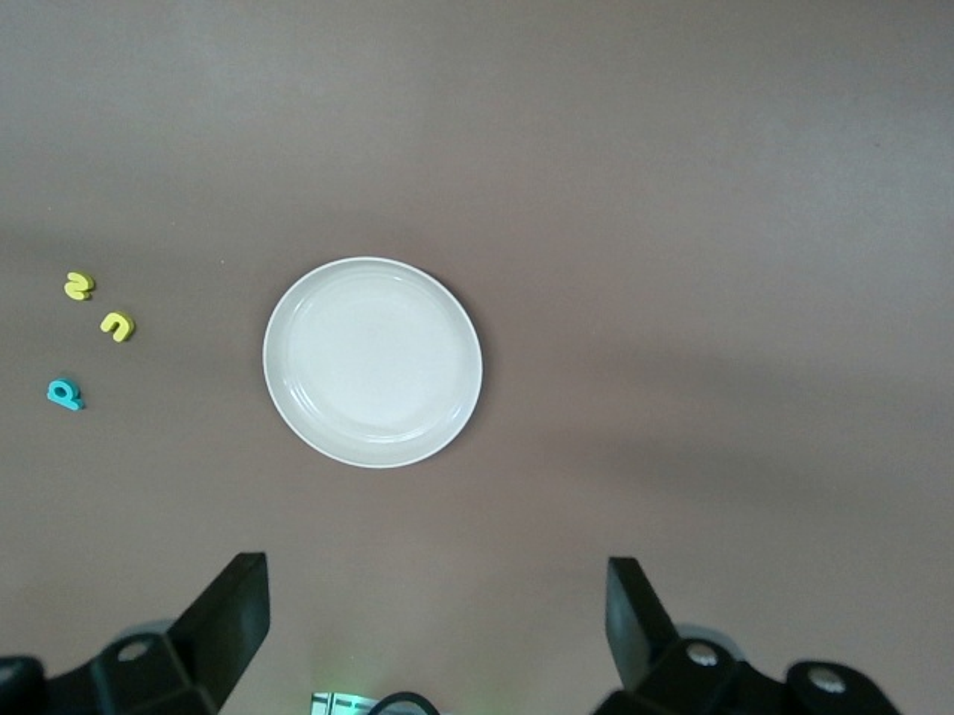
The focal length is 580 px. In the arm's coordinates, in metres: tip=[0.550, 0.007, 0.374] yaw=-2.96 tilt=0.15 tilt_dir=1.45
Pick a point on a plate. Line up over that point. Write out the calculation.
Plate: pixel (373, 349)
Going straight down, the gripper lands at: (482, 320)
Gap right in the picture ≈ -0.101 m
Gap up in the picture ≈ -0.026 m
Picture right, in the arm's axes = (cos(yaw), sin(yaw)) = (cos(-2.96), sin(-2.96)) = (-0.984, -0.181)
Picture up, in the arm's axes = (-sin(yaw), cos(yaw)) = (0.181, -0.984)
Move = gap right × picture right + gap up × picture up = -0.101 × (-0.984, -0.181) + (-0.026) × (0.181, -0.984) = (0.095, 0.044) m
Goal = tip + move = (0.550, 0.007) + (0.095, 0.044) = (0.645, 0.051) m
Length of the move = √(0.095² + 0.044²) = 0.105 m
Lined up before moving (within 0.02 m)? 0.105 ≥ 0.02, so no
